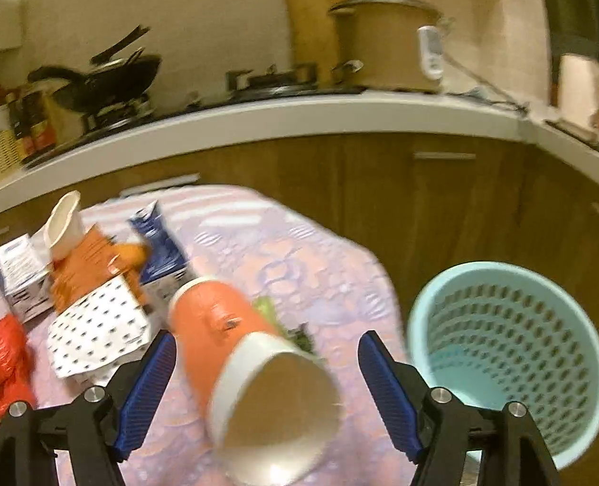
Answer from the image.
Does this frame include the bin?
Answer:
Yes
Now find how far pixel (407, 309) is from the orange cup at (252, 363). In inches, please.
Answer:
Around 26.1 inches, point to point.
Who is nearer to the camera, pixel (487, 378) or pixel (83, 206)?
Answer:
Pixel (487, 378), I think.
